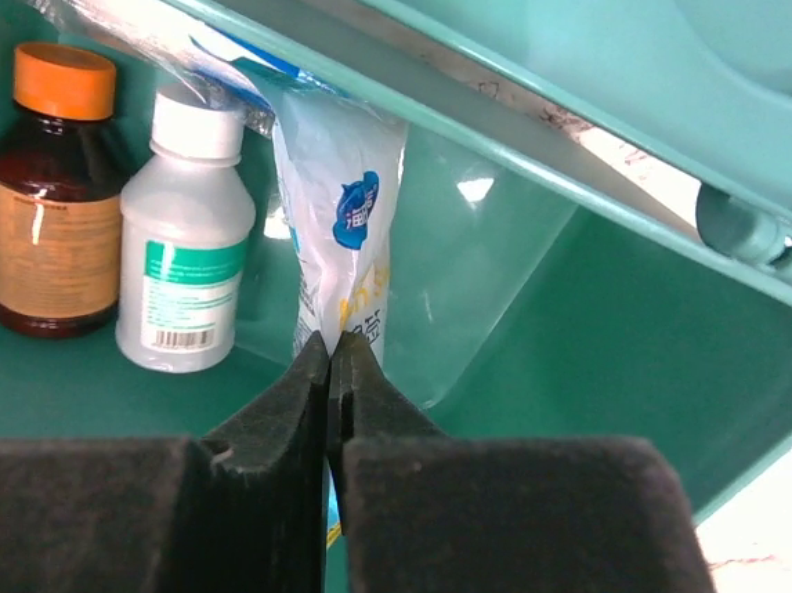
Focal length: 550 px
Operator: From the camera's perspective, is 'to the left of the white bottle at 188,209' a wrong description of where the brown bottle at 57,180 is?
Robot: no
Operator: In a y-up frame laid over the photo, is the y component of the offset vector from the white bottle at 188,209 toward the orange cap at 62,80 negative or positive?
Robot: positive
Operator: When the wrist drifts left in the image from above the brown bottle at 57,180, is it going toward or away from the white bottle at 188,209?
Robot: away from
